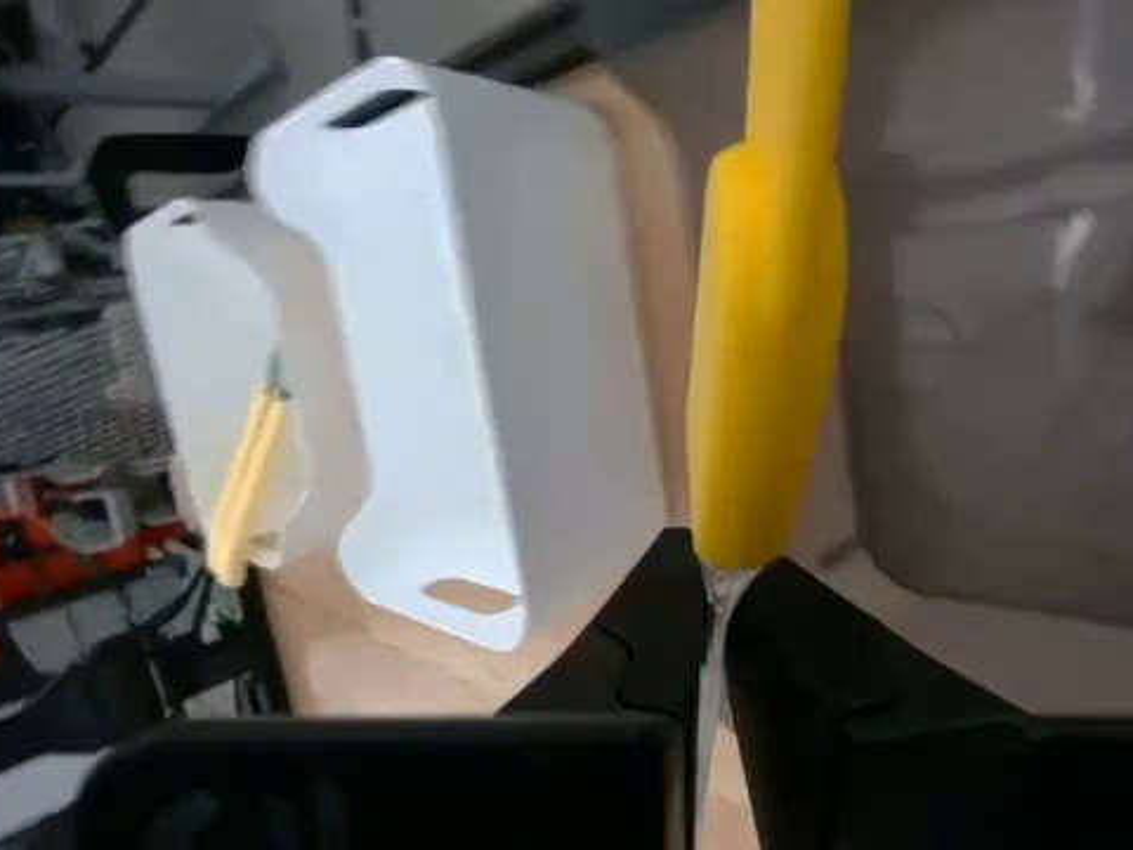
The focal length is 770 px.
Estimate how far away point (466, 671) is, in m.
0.462
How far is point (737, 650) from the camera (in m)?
0.086
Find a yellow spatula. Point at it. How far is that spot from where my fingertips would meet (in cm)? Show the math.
Where the fingertips would meet: at (702, 561), depth ≈ 10.9 cm
Yellow spatula: at (765, 355), depth ≈ 7.4 cm
Forward = object depth - fingertip depth = 7.4 - 10.9 = -3.5 cm
Right of the fingertips ≈ 0.3 cm
Down from the fingertips ≈ -2.6 cm
Total distance = √(forward² + right² + down²) = √((-3.5)² + 0.3² + (-2.6)²) = 4.4 cm
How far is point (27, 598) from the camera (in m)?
2.177
